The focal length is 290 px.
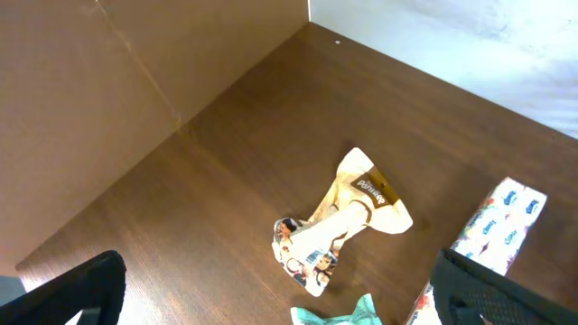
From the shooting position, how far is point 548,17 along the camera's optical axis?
0.409 metres

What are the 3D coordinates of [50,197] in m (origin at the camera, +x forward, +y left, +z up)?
(0.494, 0.408, -0.058)

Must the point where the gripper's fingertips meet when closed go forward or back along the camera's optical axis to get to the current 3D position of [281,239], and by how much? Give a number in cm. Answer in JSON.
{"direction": "forward", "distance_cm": 35.9}

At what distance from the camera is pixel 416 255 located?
0.438 metres

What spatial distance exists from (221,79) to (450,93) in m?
0.474

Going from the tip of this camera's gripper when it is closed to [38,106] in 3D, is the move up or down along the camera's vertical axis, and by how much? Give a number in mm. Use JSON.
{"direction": "up", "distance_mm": 114}

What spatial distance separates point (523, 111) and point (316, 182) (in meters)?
0.398

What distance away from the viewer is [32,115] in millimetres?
409

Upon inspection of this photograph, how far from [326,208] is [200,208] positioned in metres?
0.222

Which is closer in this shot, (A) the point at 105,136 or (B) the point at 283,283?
(B) the point at 283,283

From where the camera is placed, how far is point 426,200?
477 millimetres

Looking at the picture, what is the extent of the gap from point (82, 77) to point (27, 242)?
1.040 ft

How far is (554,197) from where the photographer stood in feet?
1.485

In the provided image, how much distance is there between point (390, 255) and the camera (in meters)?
0.443

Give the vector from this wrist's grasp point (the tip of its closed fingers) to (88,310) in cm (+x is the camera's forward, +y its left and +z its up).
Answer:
(-2.5, 4.8, -0.2)

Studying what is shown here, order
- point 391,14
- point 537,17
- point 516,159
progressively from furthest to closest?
point 391,14, point 516,159, point 537,17

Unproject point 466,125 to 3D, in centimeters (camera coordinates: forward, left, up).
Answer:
(53.8, -32.6, 6.9)

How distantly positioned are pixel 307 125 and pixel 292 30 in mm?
289

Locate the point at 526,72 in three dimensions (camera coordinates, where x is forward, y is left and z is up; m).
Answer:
(0.477, -0.390, 0.149)

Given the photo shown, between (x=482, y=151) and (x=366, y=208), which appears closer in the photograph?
(x=366, y=208)

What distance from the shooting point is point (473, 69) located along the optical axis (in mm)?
536

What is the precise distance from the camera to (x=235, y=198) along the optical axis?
1.721 ft

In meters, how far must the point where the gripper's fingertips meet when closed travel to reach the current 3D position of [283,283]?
0.377

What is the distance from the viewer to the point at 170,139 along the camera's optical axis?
61.5cm

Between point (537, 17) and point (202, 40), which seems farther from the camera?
point (202, 40)

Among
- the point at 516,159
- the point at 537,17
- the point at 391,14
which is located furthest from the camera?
the point at 391,14

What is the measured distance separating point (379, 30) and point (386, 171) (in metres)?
0.317
